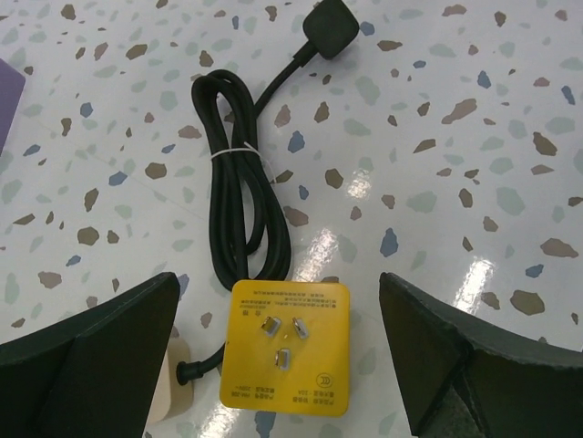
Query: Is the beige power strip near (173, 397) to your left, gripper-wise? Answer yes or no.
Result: yes
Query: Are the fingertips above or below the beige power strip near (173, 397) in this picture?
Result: above
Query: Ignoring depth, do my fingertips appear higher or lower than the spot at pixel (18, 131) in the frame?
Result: lower
